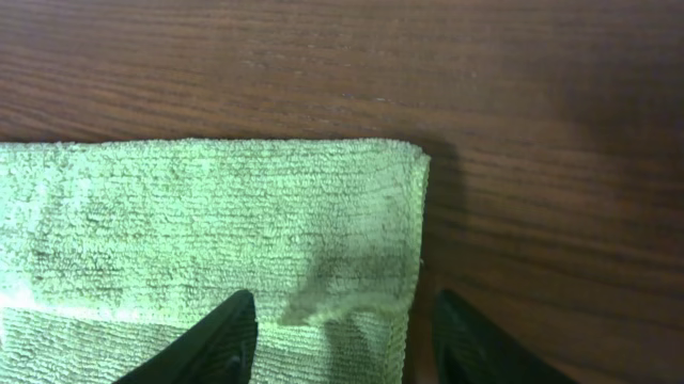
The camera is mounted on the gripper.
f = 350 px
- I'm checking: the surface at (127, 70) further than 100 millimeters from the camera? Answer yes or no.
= Yes.
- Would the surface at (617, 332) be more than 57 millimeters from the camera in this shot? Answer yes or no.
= Yes.
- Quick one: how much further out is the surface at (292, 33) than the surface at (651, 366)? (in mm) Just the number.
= 66
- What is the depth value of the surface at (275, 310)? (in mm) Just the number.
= 114
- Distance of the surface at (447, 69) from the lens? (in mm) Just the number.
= 144
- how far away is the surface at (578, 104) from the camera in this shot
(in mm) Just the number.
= 128
